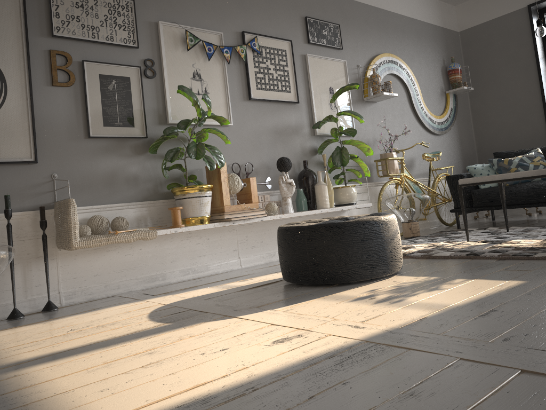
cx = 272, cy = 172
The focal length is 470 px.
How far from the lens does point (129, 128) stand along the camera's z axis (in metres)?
3.32

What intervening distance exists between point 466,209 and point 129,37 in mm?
3693

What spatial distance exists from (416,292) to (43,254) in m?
2.18

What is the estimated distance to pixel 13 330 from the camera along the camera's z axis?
91.6 inches

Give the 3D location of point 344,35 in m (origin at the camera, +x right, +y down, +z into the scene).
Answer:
(0.77, -1.46, 5.04)

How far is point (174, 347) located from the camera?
1.69 m

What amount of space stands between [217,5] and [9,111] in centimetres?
192

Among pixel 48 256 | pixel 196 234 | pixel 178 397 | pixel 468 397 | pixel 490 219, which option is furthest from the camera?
pixel 490 219

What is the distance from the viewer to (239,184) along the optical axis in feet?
11.7

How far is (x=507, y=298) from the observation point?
1842mm

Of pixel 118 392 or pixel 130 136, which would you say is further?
pixel 130 136

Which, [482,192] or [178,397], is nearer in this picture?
[178,397]

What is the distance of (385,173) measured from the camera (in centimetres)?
490

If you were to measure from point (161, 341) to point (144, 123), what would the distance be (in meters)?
1.96

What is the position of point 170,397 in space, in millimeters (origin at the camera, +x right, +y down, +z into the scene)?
(-263, 580, 1215)

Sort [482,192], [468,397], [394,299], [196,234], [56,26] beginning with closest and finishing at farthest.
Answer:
[468,397] → [394,299] → [56,26] → [196,234] → [482,192]

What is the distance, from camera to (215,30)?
3943 millimetres

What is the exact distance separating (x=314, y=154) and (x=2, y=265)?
9.29 ft

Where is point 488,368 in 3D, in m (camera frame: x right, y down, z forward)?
(0.54, 0.49, 1.17)

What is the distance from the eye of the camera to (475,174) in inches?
198

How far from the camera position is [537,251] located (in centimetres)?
280

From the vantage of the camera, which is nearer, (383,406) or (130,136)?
(383,406)

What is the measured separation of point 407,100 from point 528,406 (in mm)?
4997
